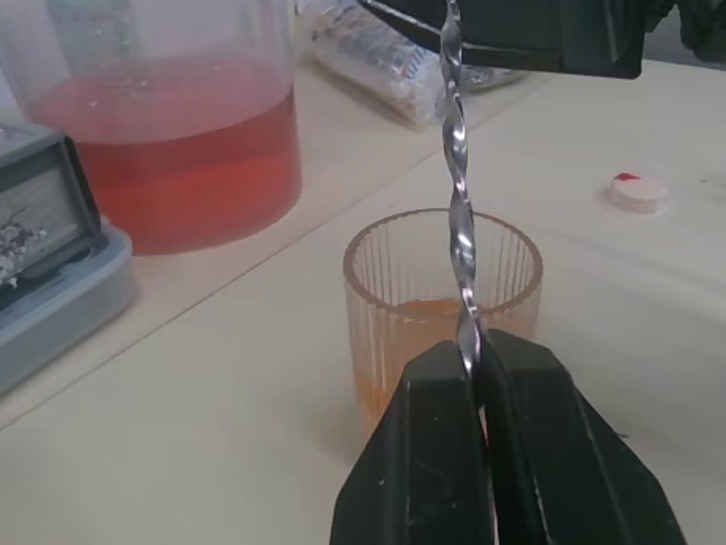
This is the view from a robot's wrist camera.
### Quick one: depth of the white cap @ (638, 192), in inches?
15.9 in

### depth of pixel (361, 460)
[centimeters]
7.0 cm

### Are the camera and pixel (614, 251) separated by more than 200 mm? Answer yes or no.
yes

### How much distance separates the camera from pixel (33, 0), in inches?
12.3 in

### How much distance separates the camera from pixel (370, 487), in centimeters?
6.4 cm

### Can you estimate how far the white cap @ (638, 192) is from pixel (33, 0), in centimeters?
36.0 cm

